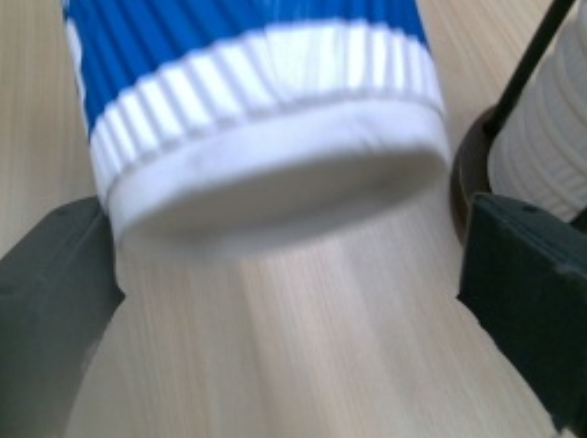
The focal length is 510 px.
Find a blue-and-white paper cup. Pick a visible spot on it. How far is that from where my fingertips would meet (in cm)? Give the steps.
Where the fingertips would meet: at (284, 223), depth ~ 11.2 cm
Blue-and-white paper cup: at (265, 110), depth ~ 6.2 cm
Forward = object depth - fingertip depth = 6.2 - 11.2 = -5.0 cm
Right of the fingertips ~ -0.6 cm
Down from the fingertips ~ -1.7 cm
Straight-line distance = sqrt(forward**2 + right**2 + down**2) = sqrt((-5.0)**2 + (-0.6)**2 + (-1.7)**2) = 5.3 cm
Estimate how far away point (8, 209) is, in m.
0.23
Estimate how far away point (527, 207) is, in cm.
9.1
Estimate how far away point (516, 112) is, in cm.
18.9
